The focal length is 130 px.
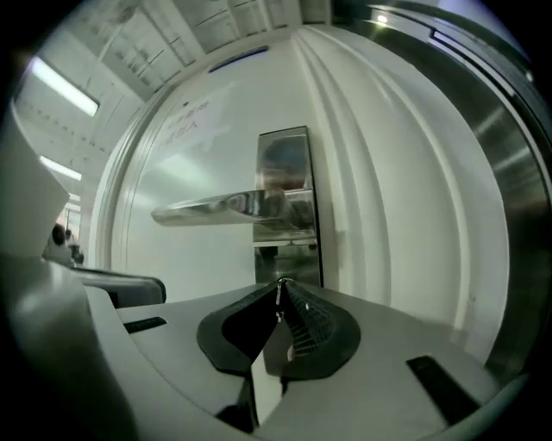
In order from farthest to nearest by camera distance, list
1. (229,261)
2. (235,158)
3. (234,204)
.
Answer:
1. (235,158)
2. (229,261)
3. (234,204)

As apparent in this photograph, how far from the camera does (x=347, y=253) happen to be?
9.3 cm

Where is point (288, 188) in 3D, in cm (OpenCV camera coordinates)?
(1.1, -3.4, 13.8)

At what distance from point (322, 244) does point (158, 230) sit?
0.945 ft

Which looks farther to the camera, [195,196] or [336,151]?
[195,196]

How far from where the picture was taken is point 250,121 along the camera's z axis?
0.629 feet

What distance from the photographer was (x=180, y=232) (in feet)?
0.597

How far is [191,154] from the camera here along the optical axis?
21.5cm

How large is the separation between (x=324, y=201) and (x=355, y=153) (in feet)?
0.185

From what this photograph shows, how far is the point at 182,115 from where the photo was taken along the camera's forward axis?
283 mm

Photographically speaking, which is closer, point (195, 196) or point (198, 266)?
point (198, 266)

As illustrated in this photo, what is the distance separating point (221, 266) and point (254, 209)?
0.367 feet

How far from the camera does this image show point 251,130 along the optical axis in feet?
0.607

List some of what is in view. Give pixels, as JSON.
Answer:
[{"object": "key", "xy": [279, 300]}]

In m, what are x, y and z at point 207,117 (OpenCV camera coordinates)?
(-0.164, -0.236, 0.234)

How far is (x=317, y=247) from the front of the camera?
0.117m

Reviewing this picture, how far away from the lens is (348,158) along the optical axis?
103 millimetres

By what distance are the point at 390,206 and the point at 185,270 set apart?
25.7 centimetres
